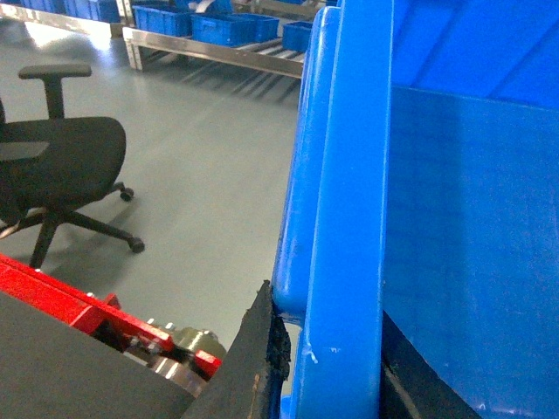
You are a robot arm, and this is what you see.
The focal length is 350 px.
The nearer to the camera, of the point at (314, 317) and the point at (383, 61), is the point at (314, 317).
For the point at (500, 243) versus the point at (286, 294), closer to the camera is the point at (286, 294).
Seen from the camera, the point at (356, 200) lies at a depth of 3.1 inches.
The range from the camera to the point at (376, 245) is 2.9 inches.
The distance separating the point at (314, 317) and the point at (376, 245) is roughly 0.8 inches.
